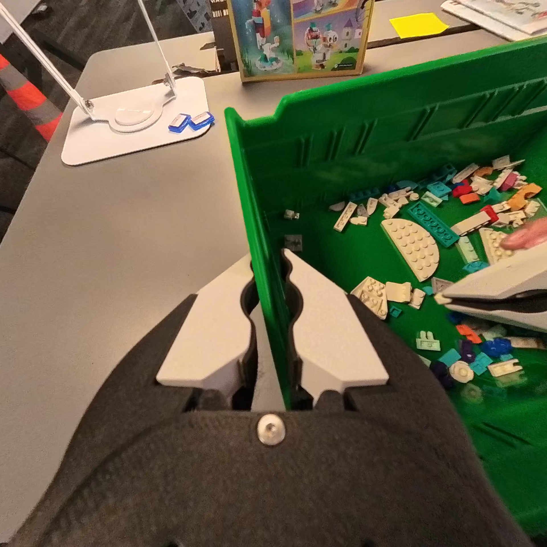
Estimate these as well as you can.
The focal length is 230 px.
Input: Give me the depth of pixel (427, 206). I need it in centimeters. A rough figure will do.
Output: Estimated at 23 centimeters.
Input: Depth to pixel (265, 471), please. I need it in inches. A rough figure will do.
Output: Depth: 2 inches.
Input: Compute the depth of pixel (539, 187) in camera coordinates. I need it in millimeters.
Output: Around 214 millimeters.
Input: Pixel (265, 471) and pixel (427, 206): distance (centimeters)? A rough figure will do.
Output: Looks like 26 centimeters.
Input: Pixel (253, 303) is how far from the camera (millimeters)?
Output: Its depth is about 107 millimeters.
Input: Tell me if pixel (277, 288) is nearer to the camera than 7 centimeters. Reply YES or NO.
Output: NO
